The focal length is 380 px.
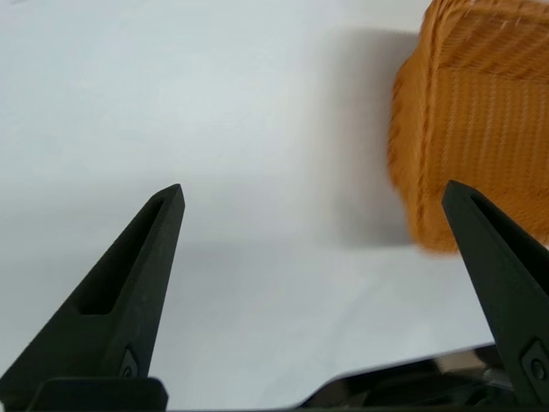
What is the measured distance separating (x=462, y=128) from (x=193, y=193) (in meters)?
0.262

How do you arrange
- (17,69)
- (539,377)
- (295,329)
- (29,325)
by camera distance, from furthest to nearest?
(295,329) → (29,325) → (17,69) → (539,377)

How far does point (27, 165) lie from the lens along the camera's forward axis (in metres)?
0.284

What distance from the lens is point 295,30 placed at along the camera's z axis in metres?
0.316

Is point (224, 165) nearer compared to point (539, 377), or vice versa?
point (539, 377)

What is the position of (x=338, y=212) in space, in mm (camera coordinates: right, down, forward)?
(61, 6, 351)

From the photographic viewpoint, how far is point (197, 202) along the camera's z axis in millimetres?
318

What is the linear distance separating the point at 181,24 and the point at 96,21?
0.198 feet

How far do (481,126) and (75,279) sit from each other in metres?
0.394

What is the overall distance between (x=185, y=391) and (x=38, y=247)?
177 mm

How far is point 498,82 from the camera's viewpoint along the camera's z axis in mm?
360

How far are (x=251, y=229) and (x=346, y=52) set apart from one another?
0.581 ft

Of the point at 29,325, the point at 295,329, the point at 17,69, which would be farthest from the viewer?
the point at 295,329

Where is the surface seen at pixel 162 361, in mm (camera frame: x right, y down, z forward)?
(-99, 138, 332)

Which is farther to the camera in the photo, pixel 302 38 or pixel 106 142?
pixel 302 38

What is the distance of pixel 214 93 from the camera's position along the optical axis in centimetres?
30.8

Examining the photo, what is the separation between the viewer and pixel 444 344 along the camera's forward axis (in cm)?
40.7

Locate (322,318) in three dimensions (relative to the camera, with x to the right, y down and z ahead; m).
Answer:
(0.048, 0.110, 0.365)

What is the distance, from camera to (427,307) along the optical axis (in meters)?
0.393

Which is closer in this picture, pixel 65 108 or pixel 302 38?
pixel 65 108

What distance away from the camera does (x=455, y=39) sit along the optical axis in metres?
0.297

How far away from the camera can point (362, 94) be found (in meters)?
0.339

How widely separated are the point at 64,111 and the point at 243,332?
23.5 cm
